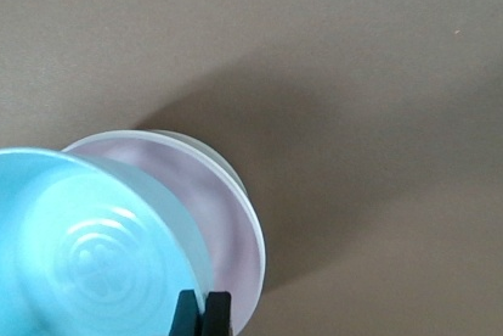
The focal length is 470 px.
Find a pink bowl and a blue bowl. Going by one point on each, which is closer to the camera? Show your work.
Pink bowl: at (227, 224), depth ≈ 23.2 cm
Blue bowl: at (28, 266), depth ≈ 20.3 cm
Compare the depths: 20.3 < 23.2
Closer to the camera: blue bowl
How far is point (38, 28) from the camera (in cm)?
24.4
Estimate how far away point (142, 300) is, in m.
0.205
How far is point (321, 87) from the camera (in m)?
0.232
